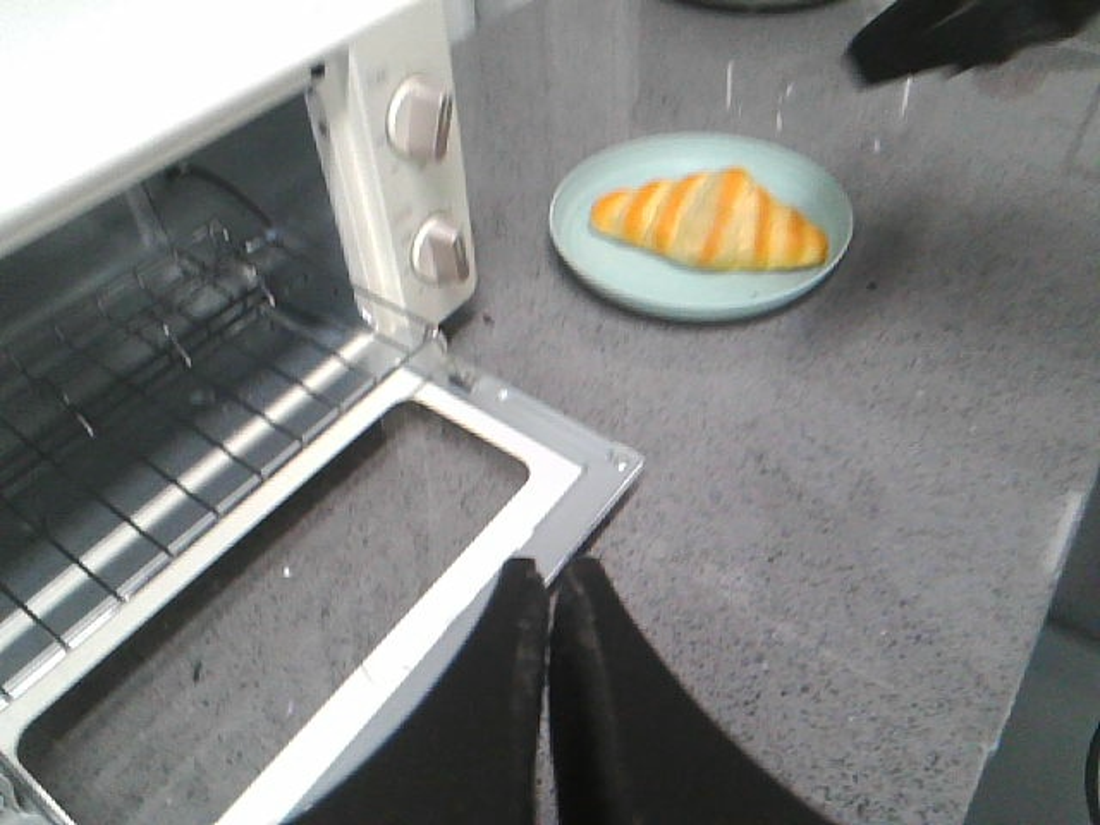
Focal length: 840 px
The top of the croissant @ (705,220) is 1.9 inches above the work surface.
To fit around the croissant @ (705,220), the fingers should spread 2.6 inches.
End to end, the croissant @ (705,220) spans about 5.6 inches.
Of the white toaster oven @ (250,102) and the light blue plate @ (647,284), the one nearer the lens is the white toaster oven.
